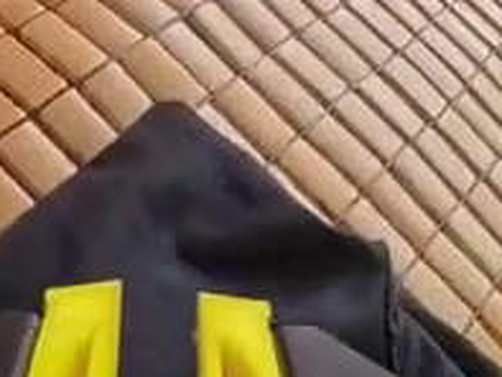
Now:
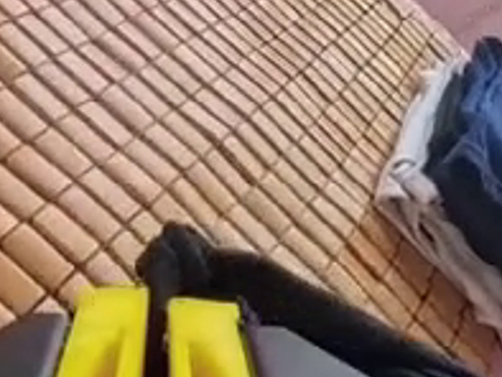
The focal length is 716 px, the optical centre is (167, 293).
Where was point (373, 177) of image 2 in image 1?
out of view
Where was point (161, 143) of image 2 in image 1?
out of view
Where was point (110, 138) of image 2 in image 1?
out of view
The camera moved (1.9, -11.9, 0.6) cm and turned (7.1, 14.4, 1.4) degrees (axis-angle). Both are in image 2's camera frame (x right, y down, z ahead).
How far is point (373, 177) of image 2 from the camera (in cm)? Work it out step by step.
Match in image 1: out of view, so can't triangulate
Depth ≈ 55.7 cm
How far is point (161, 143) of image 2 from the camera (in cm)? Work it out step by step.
Match in image 1: out of view, so can't triangulate
Depth ≈ 45.0 cm
